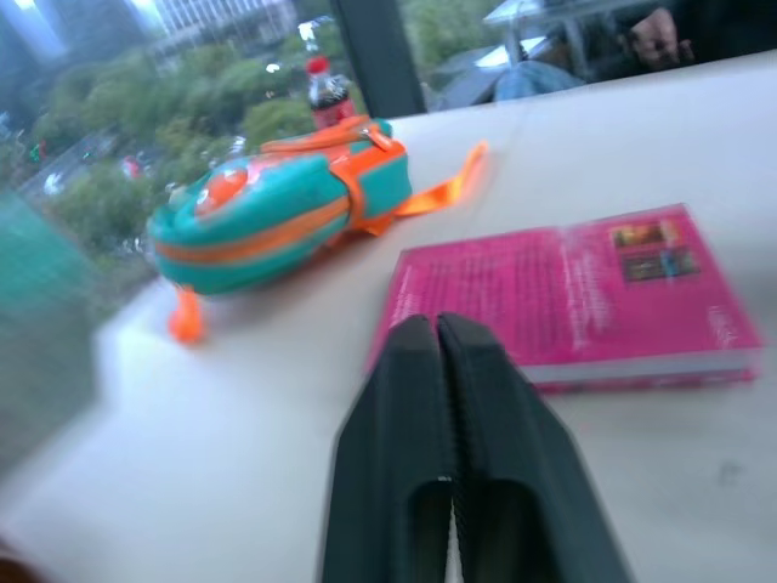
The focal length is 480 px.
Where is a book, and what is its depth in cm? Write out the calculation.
Position in the image: (619, 303)
Endpoints: (382, 315), (731, 292)
Span in pixels = sqrt((731 - 382)^2 + (315 - 292)^2) = 350 px
Actual span ≈ 20.9 cm
Distance from the camera = focal length * actual span / span in pixels = 480 * 20.9 / 350 = 28.7 cm
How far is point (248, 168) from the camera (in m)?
0.47
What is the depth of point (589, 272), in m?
0.30
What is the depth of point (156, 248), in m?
0.43
